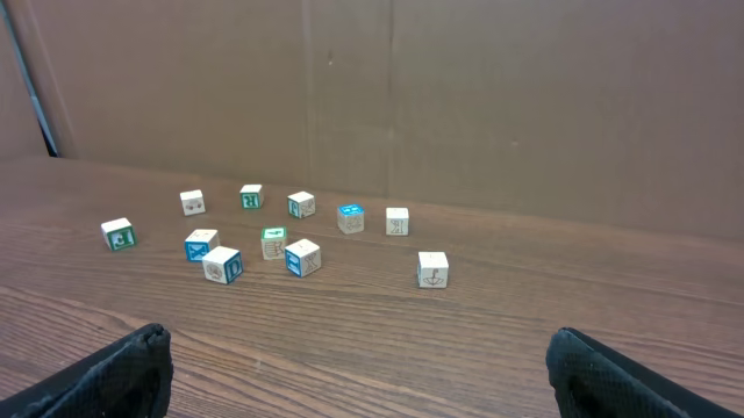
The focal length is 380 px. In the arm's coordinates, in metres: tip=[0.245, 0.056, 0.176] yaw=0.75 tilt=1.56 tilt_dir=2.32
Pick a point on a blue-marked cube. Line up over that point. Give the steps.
Blue-marked cube: pixel (202, 242)
Where the gripper would land: below the picture
Gap right in the picture: about -0.203 m
Gap up in the picture: about 0.325 m
Picture right, in the arm's axes = (cos(yaw), sin(yaw)) = (cos(0.75), sin(0.75)) = (0.732, 0.682)
Picture up, in the arm's axes = (-sin(yaw), cos(yaw)) = (-0.682, 0.732)
Move = gap right * picture right + gap up * picture up = -0.203 * (0.732, 0.682) + 0.325 * (-0.682, 0.732) = (-0.370, 0.099) m
New position = tip + move = (0.245, 0.056) + (-0.370, 0.099) = (-0.125, 0.155) m
Distance to move = sqrt((-0.370)^2 + 0.099^2) = 0.383 m
Already lined up (within 0.02 m)? 0.383 >= 0.02, so no
